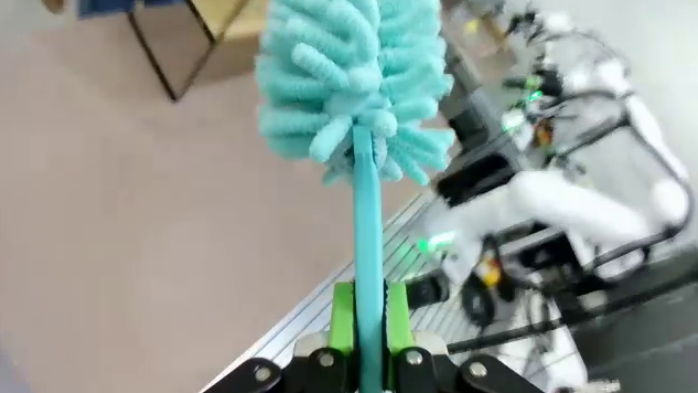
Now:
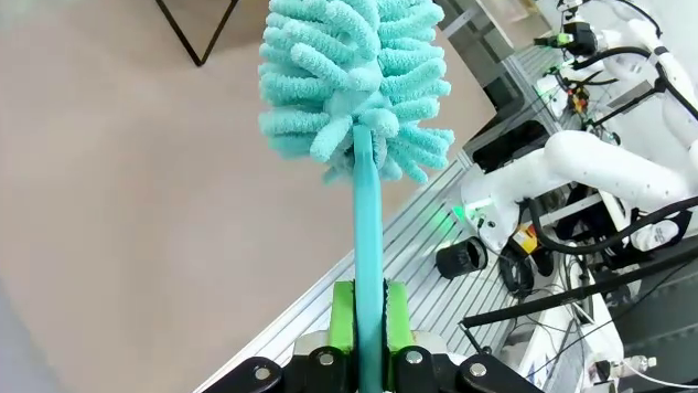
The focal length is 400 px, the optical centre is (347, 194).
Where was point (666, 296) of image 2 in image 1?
[630, 322]
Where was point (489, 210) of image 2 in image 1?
[452, 243]
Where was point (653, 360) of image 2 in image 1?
[617, 383]
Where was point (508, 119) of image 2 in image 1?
[473, 151]
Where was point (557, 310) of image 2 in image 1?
[519, 340]
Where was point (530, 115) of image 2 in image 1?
[495, 148]
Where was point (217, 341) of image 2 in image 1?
[191, 372]
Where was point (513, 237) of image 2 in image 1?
[475, 269]
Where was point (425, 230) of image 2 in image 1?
[390, 261]
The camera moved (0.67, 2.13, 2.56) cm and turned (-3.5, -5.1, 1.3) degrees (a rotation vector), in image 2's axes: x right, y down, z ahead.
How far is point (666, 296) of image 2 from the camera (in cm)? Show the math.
In image 1: (630, 322)
Lens distortion: too large to triangulate
Estimated depth: about 263.7 cm
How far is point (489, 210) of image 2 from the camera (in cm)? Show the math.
In image 1: (452, 243)
Lens distortion: small
Corrected for the turn = (452, 243) rotated by (3.5, 5.1, -1.3) degrees = (491, 217)
Disparity in y = 217 - 210 = 7 px, too small to triangulate
Estimated depth: about 103.6 cm
